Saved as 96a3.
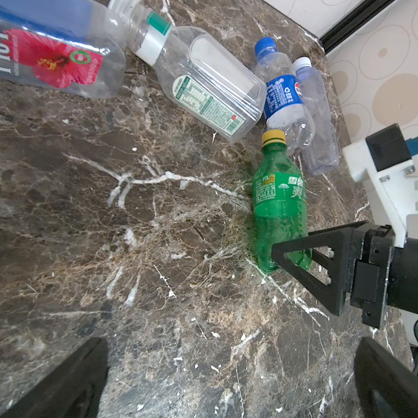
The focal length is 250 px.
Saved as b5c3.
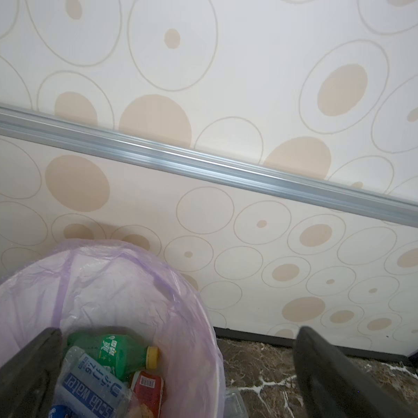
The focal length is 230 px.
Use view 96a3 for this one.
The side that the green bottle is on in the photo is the right.
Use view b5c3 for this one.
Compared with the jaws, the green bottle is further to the left in the image.
